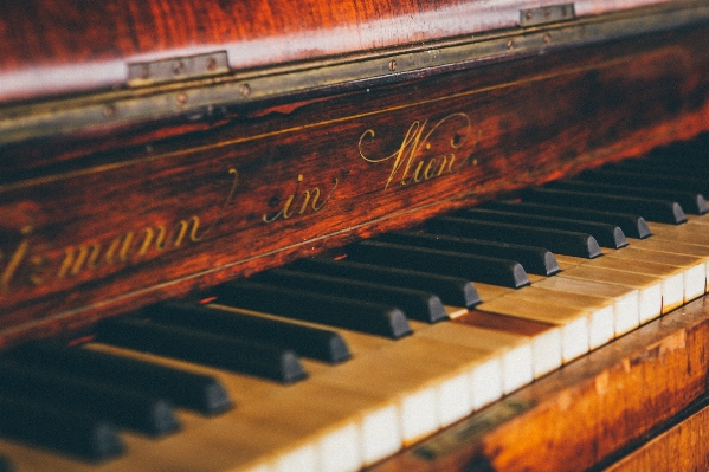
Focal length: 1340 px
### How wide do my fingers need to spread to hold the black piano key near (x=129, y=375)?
To fit around the black piano key near (x=129, y=375), the fingers should spread 1.0 cm.

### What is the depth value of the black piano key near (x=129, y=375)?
The z-distance from the camera to the black piano key near (x=129, y=375) is 50.8 cm.

